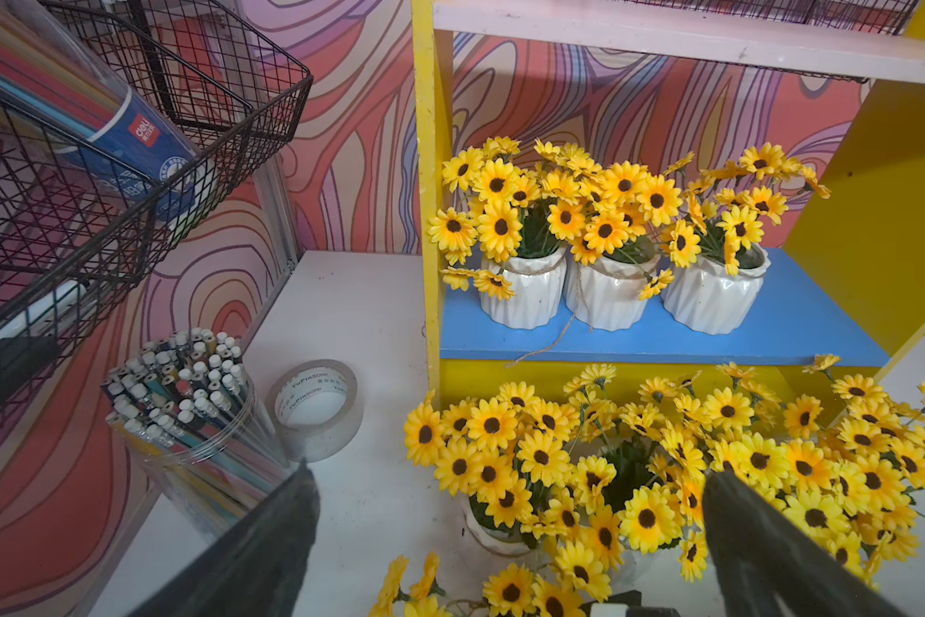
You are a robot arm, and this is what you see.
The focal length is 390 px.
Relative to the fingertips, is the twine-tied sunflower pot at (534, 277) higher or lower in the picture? higher
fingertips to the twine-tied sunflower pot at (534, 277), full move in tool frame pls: right 25 millimetres, then down 85 millimetres, then forward 265 millimetres
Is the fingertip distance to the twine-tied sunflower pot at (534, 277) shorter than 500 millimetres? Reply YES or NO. YES
